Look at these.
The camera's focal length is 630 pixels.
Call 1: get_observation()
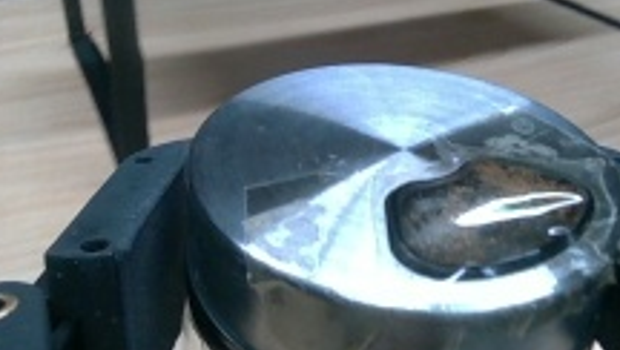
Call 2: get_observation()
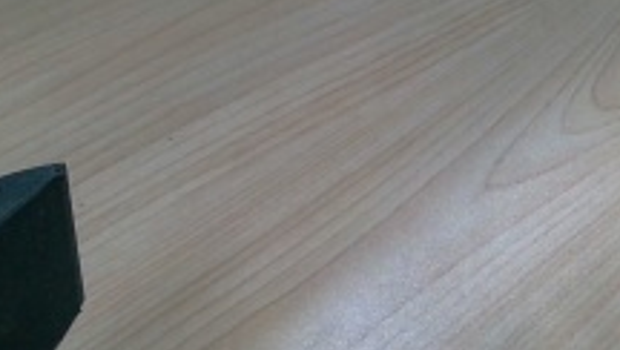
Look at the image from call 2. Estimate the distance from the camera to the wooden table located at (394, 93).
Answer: approximately 18.4 centimetres
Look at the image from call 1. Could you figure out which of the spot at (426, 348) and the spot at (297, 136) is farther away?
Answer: the spot at (297, 136)
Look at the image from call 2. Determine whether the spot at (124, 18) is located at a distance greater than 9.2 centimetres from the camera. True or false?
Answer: true
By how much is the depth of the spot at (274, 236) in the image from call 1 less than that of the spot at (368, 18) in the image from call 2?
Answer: 14.3 centimetres
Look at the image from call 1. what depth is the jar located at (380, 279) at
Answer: approximately 6.6 centimetres
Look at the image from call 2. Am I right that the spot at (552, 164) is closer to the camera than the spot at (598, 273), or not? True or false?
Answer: false
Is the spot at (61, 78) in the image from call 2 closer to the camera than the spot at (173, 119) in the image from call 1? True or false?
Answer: true
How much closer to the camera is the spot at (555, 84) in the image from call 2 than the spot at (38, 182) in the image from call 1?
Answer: 9.9 centimetres
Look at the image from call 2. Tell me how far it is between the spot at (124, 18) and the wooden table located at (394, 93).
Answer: approximately 10.4 centimetres
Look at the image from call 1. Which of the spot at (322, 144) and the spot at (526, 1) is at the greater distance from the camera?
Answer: the spot at (526, 1)
